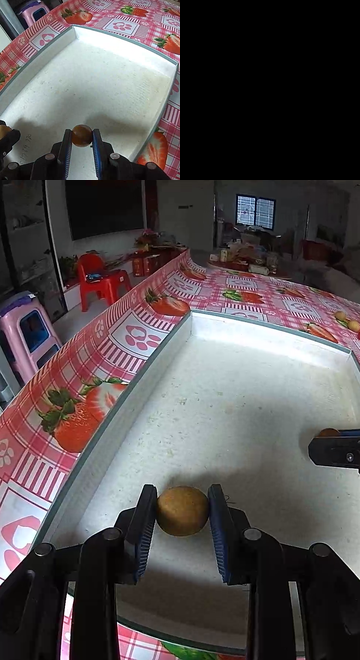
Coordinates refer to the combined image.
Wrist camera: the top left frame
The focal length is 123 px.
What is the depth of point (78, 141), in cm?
11.3
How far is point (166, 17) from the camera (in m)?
0.238
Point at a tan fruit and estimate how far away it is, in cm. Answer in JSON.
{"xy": [1, 131], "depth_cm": 13.7}
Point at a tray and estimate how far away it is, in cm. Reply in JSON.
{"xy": [104, 79], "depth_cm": 17.8}
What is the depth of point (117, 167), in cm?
6.6
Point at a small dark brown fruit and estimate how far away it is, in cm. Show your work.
Position in the image: (82, 135)
Edge pixels: (81, 124), (81, 147)
Apparent size = 147 − 124 = 23 px
True size ≈ 2.2 cm
Depth = focal length × true size / apparent size = 123 × 2.2 / 23 = 11.8 cm
